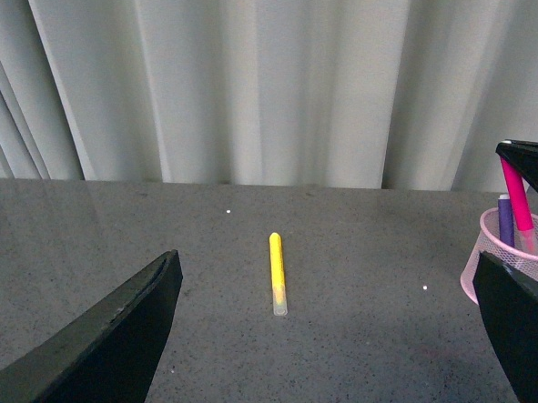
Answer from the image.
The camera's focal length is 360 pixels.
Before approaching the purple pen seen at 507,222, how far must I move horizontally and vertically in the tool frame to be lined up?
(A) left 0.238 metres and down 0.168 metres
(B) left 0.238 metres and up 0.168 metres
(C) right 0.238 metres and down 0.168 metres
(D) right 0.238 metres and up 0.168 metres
(C)
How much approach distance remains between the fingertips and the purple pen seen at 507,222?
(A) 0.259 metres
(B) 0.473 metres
(A)
